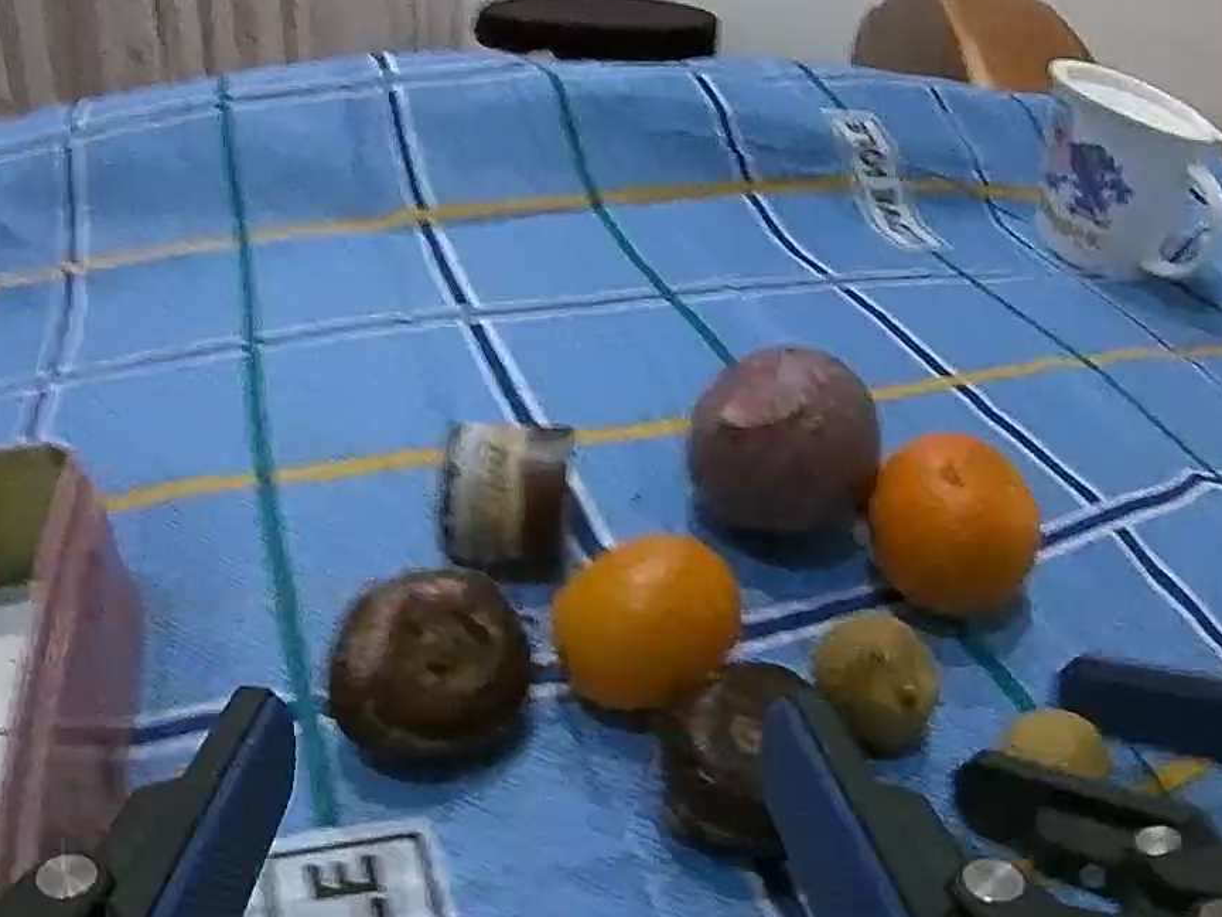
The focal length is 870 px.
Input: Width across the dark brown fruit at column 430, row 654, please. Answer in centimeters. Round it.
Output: A grasp on the dark brown fruit at column 430, row 654 requires a jaw opening of about 4 cm.
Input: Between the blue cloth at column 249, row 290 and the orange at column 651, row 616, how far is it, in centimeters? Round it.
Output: The Euclidean distance from the orange at column 651, row 616 to the blue cloth at column 249, row 290 measures 23 cm.
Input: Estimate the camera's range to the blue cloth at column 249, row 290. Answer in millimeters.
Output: From the viewpoint of this photo, the blue cloth at column 249, row 290 is 321 mm away.
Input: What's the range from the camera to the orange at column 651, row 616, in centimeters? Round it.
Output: The distance from the camera to the orange at column 651, row 616 is 16 cm.
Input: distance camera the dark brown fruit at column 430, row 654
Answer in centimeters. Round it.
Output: The camera sees the dark brown fruit at column 430, row 654 at a depth of 16 cm.
